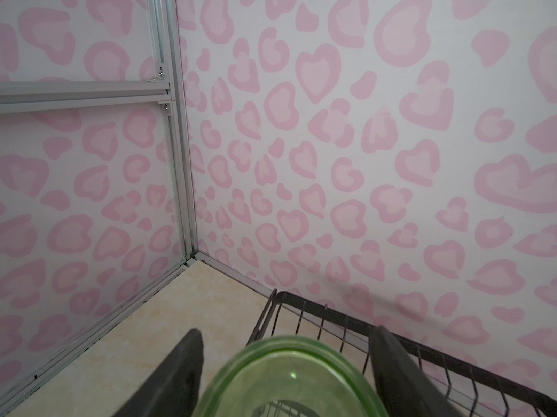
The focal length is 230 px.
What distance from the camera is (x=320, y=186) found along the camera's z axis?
431 mm

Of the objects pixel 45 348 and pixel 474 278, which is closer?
pixel 474 278

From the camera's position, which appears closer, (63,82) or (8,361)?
(63,82)

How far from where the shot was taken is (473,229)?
336 millimetres

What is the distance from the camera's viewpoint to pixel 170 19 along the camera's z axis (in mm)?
431

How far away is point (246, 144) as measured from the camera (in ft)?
1.552

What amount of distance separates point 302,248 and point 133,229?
38.0 cm

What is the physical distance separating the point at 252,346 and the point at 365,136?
0.347 m

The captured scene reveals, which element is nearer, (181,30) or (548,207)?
(548,207)

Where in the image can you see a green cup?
(292,375)

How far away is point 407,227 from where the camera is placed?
0.381 m

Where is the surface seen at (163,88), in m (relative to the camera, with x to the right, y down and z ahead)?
(-0.219, -0.216, 0.455)

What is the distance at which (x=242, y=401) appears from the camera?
8.2cm

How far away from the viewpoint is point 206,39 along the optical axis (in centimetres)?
42.9

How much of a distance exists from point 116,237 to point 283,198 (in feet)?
1.192

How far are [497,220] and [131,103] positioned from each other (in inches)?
24.78

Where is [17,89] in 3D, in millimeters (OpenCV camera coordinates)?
(-317, -136, 293)

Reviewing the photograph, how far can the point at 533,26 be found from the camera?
245 millimetres
